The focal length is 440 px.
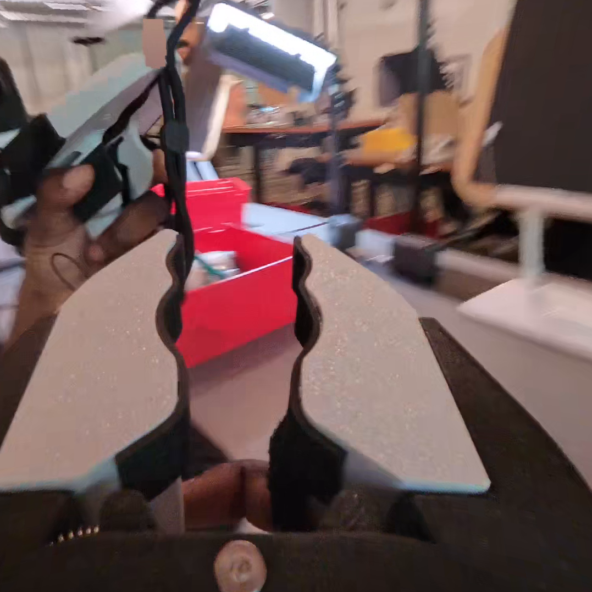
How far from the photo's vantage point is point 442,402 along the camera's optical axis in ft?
0.265

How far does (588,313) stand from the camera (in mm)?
625

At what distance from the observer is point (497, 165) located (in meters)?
0.609

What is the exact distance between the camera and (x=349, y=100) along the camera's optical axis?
3379 mm

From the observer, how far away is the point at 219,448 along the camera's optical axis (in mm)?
379

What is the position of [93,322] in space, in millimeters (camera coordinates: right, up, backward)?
(-42, -5, -87)

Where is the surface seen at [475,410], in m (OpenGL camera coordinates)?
(0.029, -0.018, -0.080)

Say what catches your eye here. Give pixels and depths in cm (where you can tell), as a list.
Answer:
- grey table (568, 451)
- red bin (237, 285): 51.3 cm

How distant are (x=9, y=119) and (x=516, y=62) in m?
0.601

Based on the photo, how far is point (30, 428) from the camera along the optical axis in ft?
0.218

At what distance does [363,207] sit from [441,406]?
348.2 cm

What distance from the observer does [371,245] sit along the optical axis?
936 mm

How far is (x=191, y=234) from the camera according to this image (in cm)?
20.6
